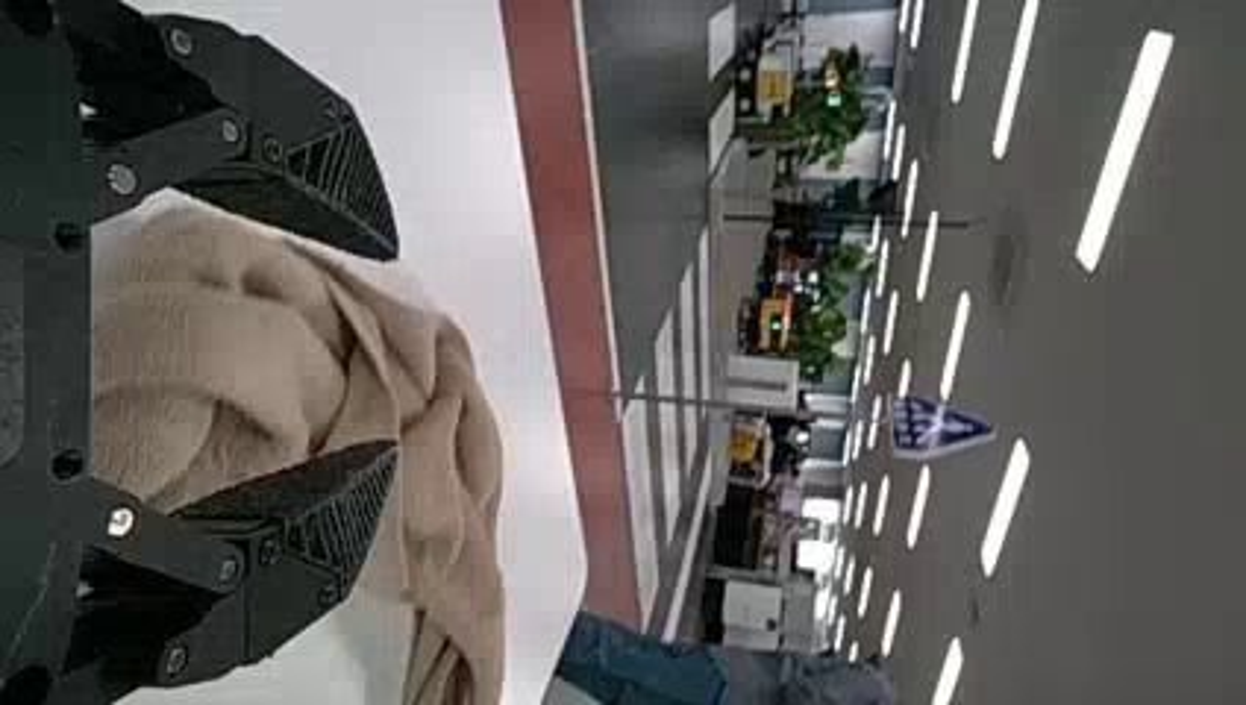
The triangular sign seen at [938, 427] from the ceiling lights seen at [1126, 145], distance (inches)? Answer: Approximately 72.8 in.
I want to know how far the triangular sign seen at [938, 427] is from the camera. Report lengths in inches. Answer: Approximately 125.2 in.
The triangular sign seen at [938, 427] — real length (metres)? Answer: Approximately 0.466 m.
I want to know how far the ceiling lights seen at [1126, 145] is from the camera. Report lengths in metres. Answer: Approximately 3.350 m.
